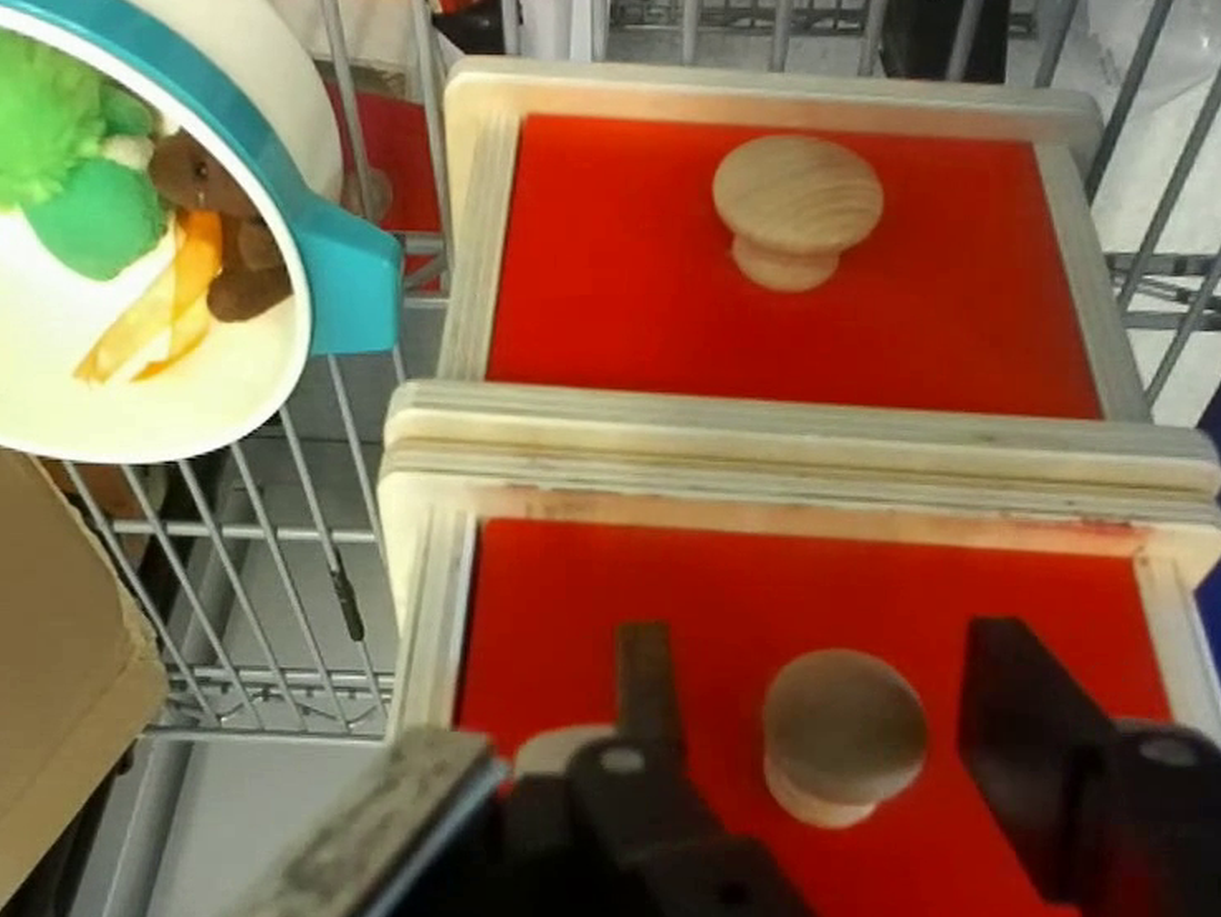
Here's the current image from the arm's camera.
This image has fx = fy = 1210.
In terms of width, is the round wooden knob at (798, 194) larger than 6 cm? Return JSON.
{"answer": false}
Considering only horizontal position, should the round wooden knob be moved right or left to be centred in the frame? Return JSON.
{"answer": "left"}
